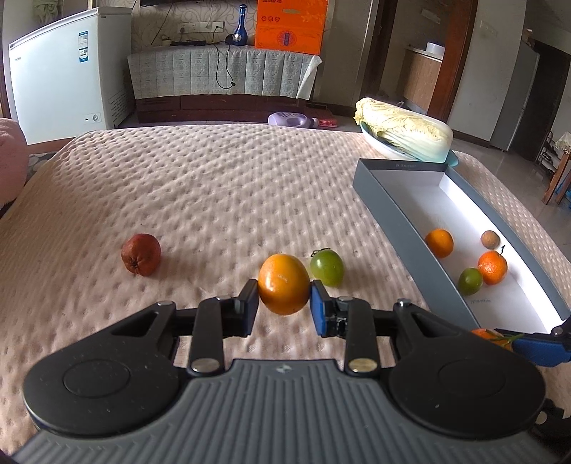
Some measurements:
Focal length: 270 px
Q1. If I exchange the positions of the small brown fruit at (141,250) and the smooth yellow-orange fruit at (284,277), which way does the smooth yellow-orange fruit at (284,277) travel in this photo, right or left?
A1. left

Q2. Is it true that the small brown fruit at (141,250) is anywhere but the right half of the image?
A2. yes

